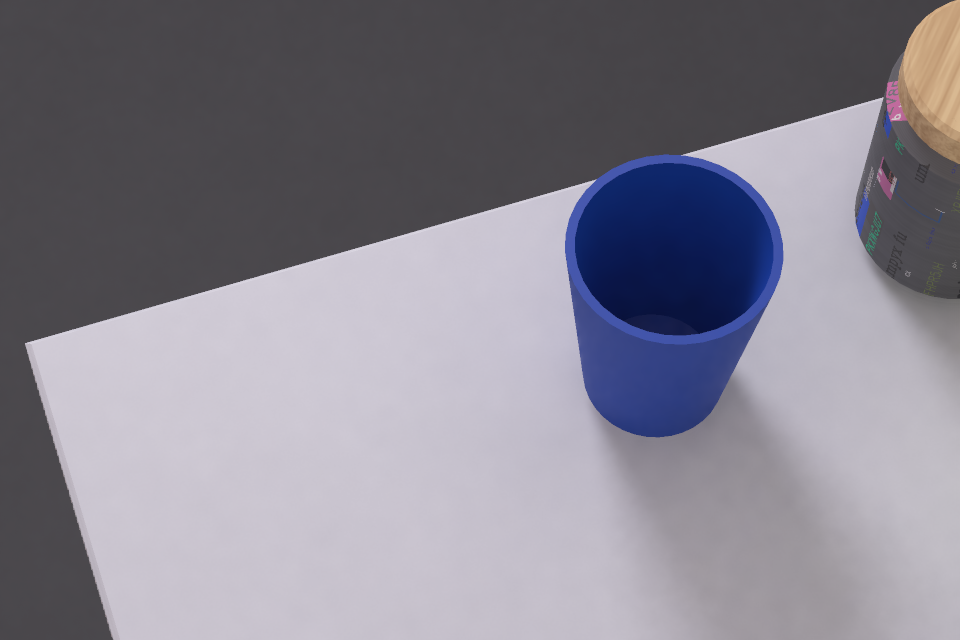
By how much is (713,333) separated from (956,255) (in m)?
0.11

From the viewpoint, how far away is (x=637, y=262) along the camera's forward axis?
0.87 metres

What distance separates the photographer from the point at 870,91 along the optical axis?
1788 mm

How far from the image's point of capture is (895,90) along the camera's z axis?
84.9 centimetres

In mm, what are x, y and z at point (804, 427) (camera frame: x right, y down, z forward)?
(106, 35, 880)

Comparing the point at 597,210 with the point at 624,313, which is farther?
the point at 624,313

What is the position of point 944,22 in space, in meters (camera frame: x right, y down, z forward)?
(0.145, -0.093, 0.840)

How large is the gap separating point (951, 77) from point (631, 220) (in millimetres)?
108

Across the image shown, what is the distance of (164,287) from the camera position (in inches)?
67.21

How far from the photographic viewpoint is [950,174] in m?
0.84

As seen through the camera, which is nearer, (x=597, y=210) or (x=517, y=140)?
(x=597, y=210)

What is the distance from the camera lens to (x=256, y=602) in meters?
0.85

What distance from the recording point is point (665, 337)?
800 mm

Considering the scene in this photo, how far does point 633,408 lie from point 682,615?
67 millimetres

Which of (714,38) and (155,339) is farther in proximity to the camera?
(714,38)

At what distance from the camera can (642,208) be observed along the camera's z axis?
33.29 inches

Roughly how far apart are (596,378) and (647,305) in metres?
0.05
